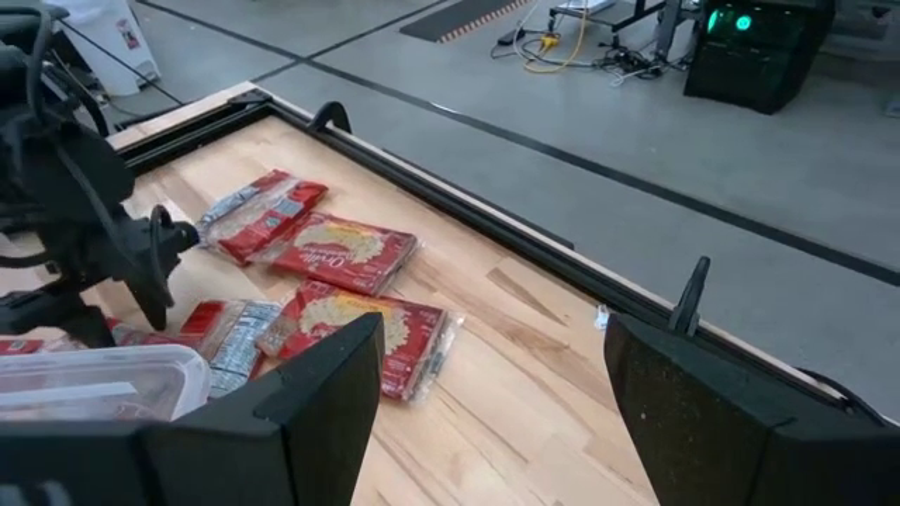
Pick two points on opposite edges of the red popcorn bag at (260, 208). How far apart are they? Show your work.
Actual span: about 15.6 cm
Edges: (212, 248), (298, 178)
Span in the image = sqrt((298 - 212)^2 + (248 - 178)^2) = 111 px
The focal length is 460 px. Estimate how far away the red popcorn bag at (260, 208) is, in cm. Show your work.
Distance = focal length * actual span / span in the image = 460 * 15.6 / 111 = 64.6 cm
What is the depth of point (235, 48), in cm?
376.8
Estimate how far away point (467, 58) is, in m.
3.241
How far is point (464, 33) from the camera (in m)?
3.570
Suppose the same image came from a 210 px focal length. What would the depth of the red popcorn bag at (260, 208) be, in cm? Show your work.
Distance = focal length * actual span / span in the image = 210 * 15.6 / 111 = 29.5 cm
